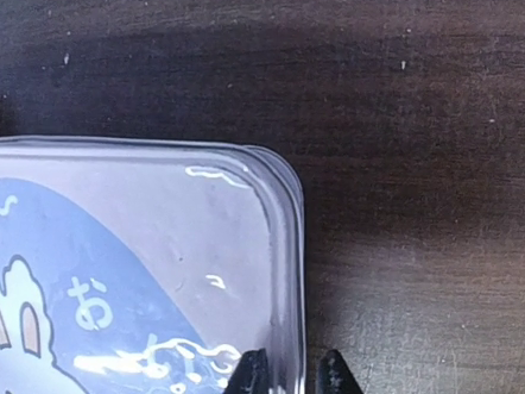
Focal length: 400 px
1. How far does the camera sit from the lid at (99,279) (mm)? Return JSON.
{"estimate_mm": 100}
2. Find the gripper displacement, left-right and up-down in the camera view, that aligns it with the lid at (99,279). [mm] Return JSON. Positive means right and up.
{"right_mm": -54, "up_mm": 14}
